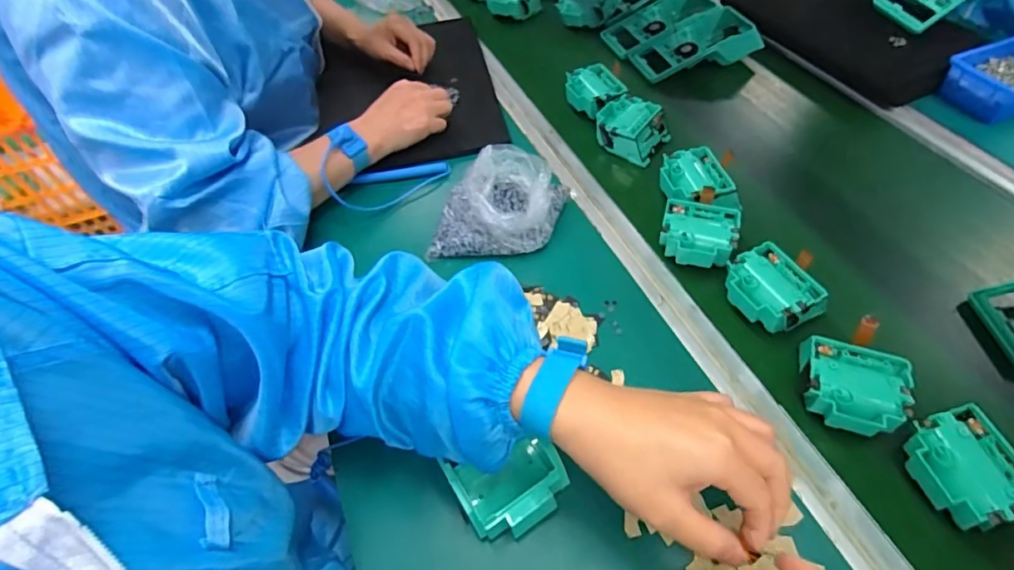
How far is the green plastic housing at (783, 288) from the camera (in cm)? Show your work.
Edges: (733, 256), (807, 322)
Real size ≈ 9.1 cm
Apparent size = √((807 - 733)² + (322 - 256)²) = 99 px
Focal length ≈ 530 px
Depth = focal length × real size / apparent size = 530 × 9.1 / 99 = 48.7 cm
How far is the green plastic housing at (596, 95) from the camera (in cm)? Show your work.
Edges: (569, 105), (611, 71)
Real size ≈ 7.2 cm
Apparent size = √((611 - 569)² + (105 - 71)²) = 54 px
Depth = focal length × real size / apparent size = 530 × 7.2 / 54 = 70.7 cm
